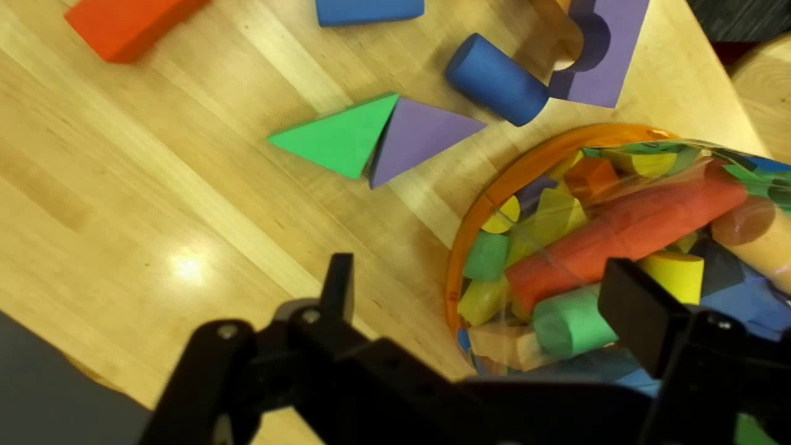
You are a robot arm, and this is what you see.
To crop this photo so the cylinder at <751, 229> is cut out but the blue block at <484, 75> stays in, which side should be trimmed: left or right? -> right
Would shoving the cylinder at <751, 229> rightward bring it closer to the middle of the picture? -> no
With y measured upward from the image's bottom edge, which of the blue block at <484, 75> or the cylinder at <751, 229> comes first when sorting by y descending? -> the blue block
